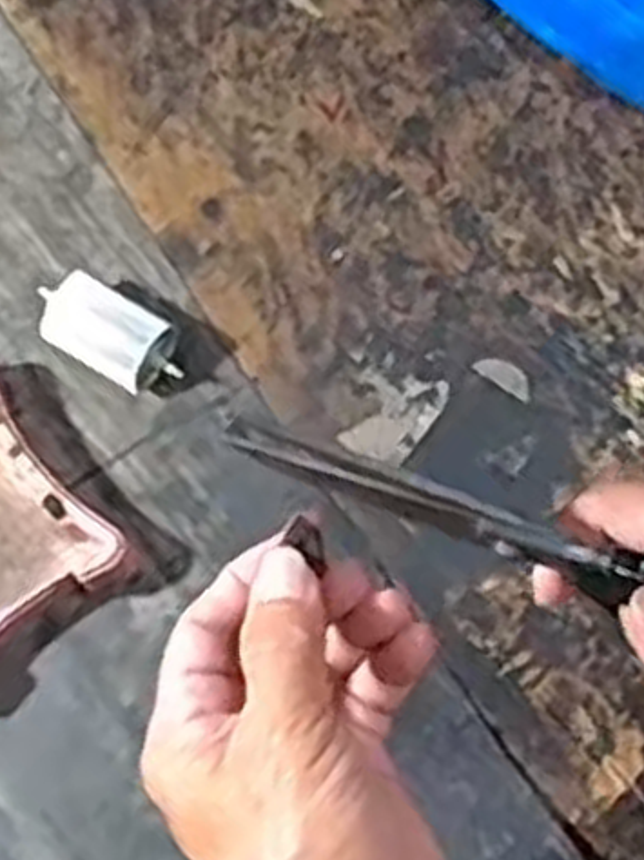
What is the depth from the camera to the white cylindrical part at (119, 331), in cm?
60.5
